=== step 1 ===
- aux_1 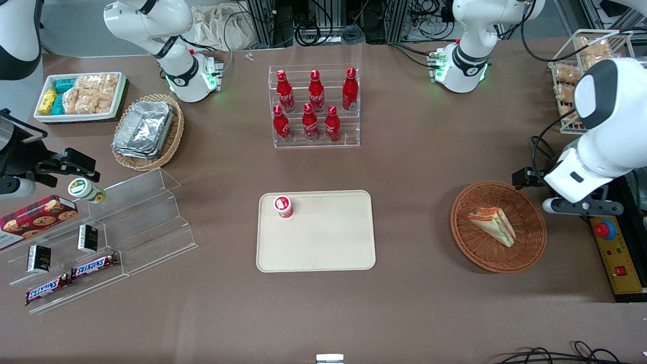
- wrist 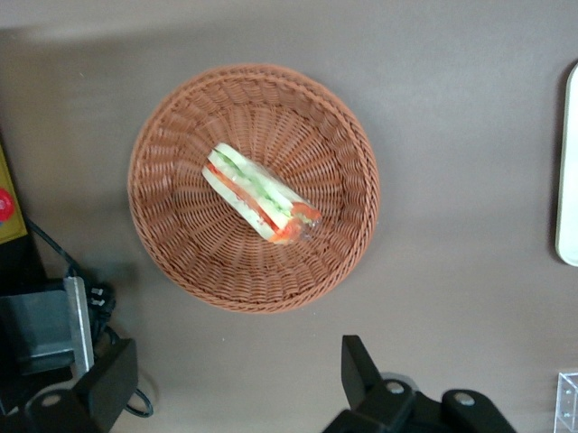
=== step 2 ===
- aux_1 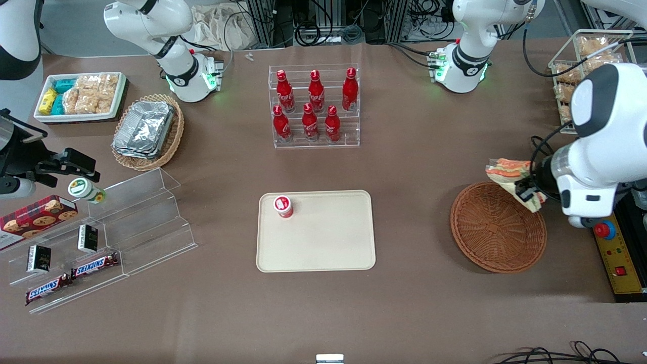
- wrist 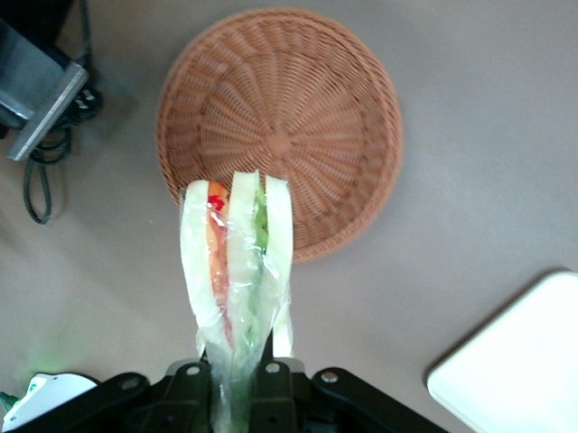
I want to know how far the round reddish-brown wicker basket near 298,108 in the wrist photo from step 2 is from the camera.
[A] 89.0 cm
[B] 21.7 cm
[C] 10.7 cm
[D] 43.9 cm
D
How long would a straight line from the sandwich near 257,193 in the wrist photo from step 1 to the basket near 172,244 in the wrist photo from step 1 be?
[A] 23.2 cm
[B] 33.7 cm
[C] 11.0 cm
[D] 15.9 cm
D
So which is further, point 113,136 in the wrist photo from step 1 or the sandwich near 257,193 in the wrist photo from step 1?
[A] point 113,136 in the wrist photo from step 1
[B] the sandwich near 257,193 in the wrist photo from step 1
A
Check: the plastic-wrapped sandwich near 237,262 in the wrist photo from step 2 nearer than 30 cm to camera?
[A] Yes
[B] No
A
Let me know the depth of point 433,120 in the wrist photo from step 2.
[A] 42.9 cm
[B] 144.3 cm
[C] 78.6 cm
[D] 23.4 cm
A
